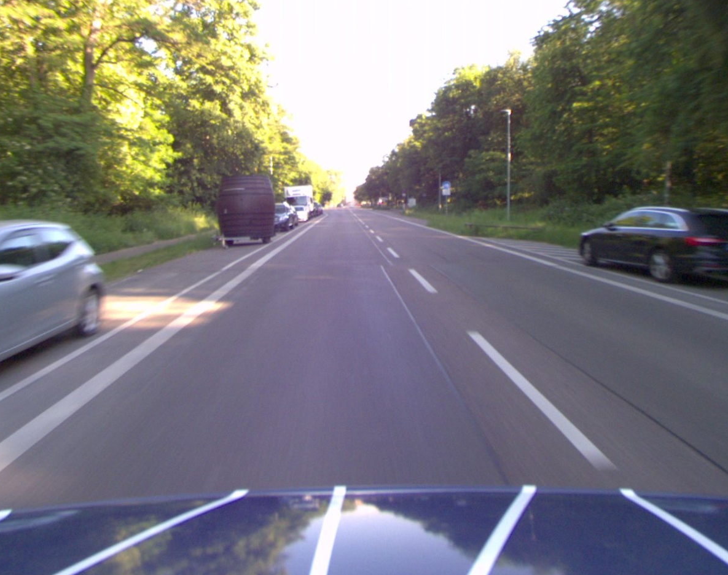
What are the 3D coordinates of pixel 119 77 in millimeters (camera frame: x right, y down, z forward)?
(-12698, -10802, 27127)

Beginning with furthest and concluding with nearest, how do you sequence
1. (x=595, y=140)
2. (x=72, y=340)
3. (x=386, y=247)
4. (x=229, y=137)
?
(x=229, y=137)
(x=595, y=140)
(x=386, y=247)
(x=72, y=340)

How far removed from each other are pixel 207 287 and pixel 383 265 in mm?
4547

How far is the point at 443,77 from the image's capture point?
70.4 m

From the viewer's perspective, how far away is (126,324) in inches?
320

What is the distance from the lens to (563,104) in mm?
35930

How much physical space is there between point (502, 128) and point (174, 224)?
33.8 m

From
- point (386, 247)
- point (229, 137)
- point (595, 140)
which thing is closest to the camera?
point (386, 247)

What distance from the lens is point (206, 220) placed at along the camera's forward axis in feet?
116

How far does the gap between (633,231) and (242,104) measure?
35403 mm

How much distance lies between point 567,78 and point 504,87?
15748 mm

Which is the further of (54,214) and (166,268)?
(54,214)

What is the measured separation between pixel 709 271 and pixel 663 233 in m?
1.26

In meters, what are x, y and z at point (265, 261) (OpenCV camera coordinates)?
(-2.85, -0.79, 15.77)

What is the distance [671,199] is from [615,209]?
11.4 feet

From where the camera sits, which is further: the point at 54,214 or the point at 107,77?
the point at 107,77

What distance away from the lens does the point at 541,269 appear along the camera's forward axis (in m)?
13.2

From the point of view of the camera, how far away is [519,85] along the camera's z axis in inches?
1909

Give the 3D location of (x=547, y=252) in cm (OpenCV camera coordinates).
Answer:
(558, -115, 1749)

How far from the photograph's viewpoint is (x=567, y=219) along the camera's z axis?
31669 mm

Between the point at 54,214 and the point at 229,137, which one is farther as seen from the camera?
the point at 229,137

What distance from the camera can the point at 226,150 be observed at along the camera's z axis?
43.0 meters

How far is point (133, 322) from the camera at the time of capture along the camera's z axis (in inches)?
320
